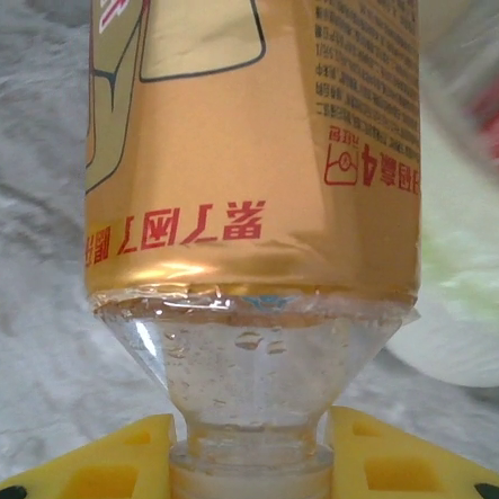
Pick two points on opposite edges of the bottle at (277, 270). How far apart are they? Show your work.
True size ≈ 5.7 cm
Endpoints: (86, 270), (417, 270)
Size in pixels = 417 - 86 = 331 px
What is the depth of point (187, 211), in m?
0.062
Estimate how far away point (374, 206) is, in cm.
7.1
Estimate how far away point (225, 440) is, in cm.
6.8
